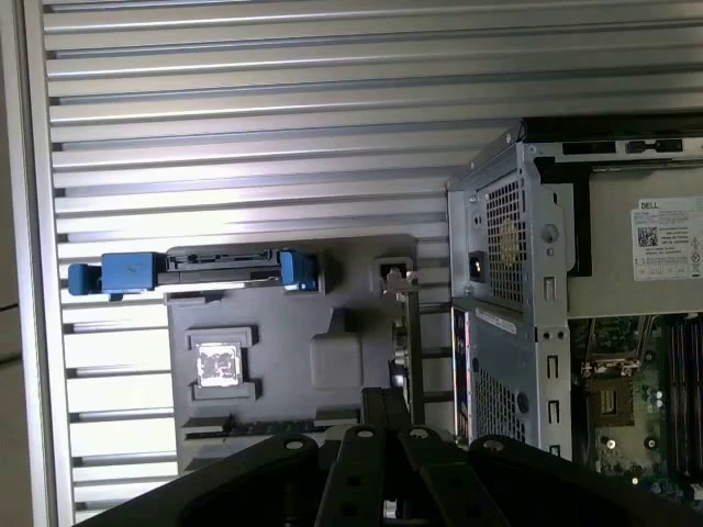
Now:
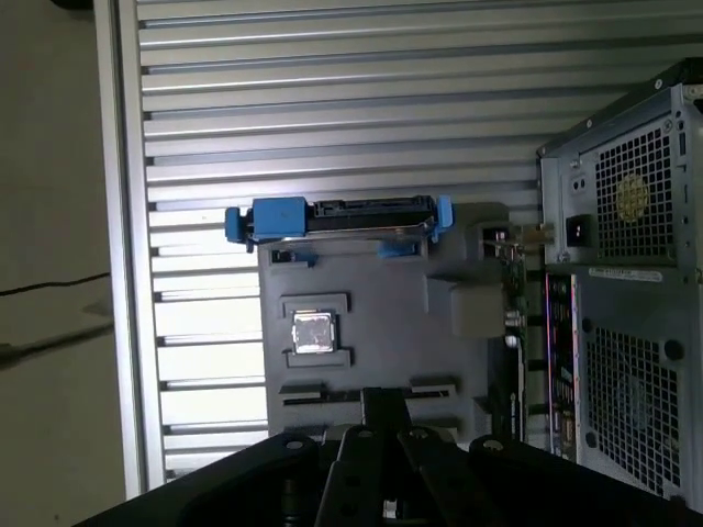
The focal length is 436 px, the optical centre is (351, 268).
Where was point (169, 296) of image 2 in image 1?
[81, 327]
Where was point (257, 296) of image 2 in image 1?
[166, 328]
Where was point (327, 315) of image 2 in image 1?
[232, 348]
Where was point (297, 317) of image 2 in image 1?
[202, 351]
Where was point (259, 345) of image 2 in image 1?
[169, 376]
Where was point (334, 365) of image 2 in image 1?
[240, 397]
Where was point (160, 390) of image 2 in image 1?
[71, 422]
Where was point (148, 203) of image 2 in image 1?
[58, 235]
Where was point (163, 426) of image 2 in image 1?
[73, 458]
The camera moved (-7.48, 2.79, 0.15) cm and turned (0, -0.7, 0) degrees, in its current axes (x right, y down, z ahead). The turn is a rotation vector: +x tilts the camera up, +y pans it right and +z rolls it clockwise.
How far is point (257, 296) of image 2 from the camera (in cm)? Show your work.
Same point in image 1: (166, 328)
Lens distortion: small
Without the rotation = (166, 328) rotated by (0, 0.7, 0) degrees = (172, 328)
Shift in x = 172 - 257 = -85 px
Pixels from centre = 172 - 351 = -179 px
Depth = (focal length × move right - pixels from centre × move ahead) / shift = (436 × (-7.48) - (-179) × 0.15) / (-85) = (-3261.28 - (-26.85)) / (-85) = -3234.43 / (-85) = 38.1 cm
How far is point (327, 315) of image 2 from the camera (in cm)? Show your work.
Same point in image 1: (232, 348)
Lens distortion: small
Without the rotation = (232, 348) rotated by (0, 0.7, 0) degrees = (238, 348)
Shift in x = 238 - 327 = -89 px
Pixels from centre = 238 - 351 = -113 px
Depth = (focal length × move right - pixels from centre × move ahead) / shift = (436 × (-7.48) - (-113) × 0.15) / (-89) = (-3261.28 - (-16.95)) / (-89) = -3244.33 / (-89) = 36.5 cm
